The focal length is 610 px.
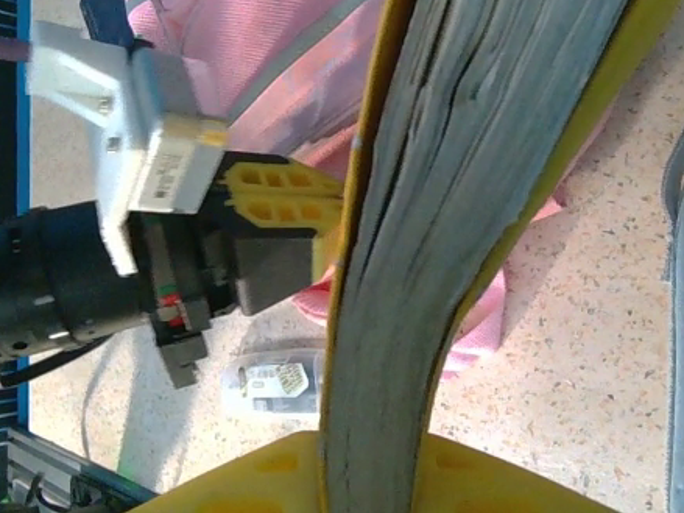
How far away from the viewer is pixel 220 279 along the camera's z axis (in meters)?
0.257

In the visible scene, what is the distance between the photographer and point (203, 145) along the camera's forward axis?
193mm

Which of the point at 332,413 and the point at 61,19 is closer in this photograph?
the point at 332,413

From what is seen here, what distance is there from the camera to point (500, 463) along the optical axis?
0.258ft

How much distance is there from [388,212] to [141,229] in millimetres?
189

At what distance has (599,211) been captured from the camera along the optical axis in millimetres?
282

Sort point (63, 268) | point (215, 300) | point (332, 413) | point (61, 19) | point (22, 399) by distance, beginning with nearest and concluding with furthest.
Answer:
point (332, 413) < point (63, 268) < point (215, 300) < point (61, 19) < point (22, 399)

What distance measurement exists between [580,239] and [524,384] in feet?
0.260

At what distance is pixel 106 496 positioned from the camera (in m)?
0.606

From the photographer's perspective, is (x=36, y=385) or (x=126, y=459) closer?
(x=126, y=459)

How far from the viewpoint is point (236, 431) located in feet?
1.567

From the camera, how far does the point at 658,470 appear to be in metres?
0.265

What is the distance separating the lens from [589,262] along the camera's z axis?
286 mm

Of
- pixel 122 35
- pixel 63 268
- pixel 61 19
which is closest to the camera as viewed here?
pixel 63 268

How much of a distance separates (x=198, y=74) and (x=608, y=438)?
0.238m

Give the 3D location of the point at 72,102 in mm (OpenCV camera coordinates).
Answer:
(-88, -51, 200)

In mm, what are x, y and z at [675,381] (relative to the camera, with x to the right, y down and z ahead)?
(129, 48, 233)

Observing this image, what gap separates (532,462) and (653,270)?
114 millimetres

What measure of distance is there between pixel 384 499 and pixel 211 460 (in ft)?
1.531

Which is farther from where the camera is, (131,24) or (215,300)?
(131,24)

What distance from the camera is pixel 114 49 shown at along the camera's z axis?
0.197m

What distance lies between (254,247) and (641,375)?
0.180 m

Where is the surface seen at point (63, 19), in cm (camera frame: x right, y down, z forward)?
(-32.4, -27.6, 70.5)
